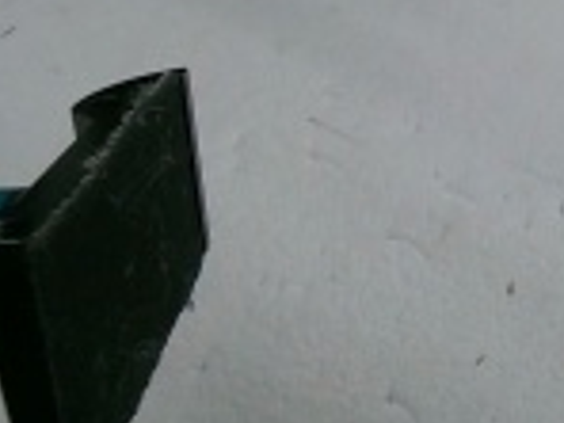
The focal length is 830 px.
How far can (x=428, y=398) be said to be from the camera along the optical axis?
167 millimetres

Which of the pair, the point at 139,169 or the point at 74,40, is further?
the point at 74,40

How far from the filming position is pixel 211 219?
194 mm

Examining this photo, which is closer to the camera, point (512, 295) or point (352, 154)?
point (512, 295)

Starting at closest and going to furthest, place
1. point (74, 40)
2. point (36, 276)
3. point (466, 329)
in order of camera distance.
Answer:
point (36, 276)
point (466, 329)
point (74, 40)

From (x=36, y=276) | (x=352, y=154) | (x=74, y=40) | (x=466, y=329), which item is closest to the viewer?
(x=36, y=276)

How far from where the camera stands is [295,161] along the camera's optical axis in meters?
0.203

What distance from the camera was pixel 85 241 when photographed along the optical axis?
0.272 feet

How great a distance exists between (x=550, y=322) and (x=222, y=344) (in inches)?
2.76

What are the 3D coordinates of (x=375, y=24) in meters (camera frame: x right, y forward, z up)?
(0.027, 0.232, 0.053)

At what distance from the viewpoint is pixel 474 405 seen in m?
0.166

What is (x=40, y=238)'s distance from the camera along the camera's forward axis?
2.99 inches

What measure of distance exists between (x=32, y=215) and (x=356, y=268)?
11.4cm

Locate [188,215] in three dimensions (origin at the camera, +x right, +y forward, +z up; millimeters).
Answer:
(-11, 106, 0)

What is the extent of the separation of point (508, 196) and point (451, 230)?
0.060 feet

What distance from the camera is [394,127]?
0.688ft

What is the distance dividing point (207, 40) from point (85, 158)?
14.6 centimetres

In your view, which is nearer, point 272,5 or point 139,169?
point 139,169

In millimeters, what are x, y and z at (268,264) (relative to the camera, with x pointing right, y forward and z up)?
(-2, 186, -12)

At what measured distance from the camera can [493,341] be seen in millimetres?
174

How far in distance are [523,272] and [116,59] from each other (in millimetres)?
118

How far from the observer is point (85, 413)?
83 millimetres
